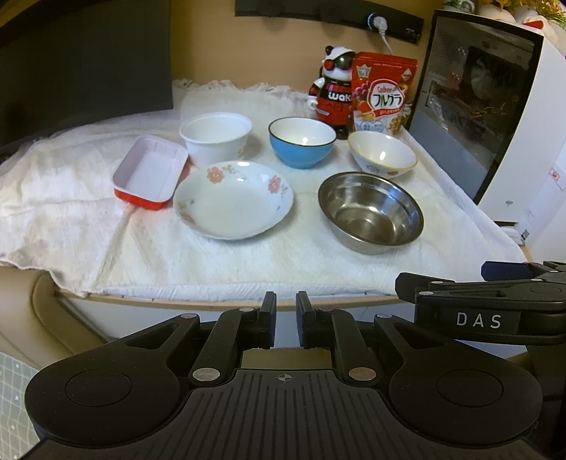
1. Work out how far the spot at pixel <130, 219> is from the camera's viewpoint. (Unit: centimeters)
Maybe 39.1 cm.
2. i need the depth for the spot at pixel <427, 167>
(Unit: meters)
Approximately 0.569 m.
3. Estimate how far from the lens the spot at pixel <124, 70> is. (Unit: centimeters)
44.6 cm from the camera.
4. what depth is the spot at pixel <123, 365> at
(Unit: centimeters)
It's roughly 5.7 cm from the lens.
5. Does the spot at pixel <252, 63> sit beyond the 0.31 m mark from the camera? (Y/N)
Y
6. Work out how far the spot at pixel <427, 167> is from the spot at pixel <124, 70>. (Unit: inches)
approx 29.7 in
